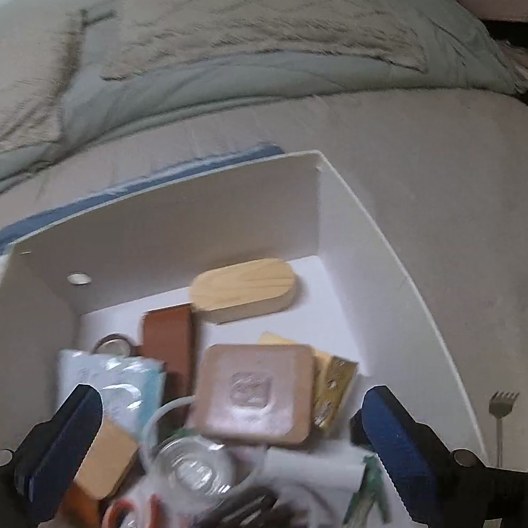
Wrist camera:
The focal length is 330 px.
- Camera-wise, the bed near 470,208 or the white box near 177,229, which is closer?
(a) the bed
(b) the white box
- b
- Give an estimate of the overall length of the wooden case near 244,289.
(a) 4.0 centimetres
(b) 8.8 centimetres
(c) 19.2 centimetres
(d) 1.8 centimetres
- b
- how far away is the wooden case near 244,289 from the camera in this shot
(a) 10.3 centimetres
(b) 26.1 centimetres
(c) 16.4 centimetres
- b
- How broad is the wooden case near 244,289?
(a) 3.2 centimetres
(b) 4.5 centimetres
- b
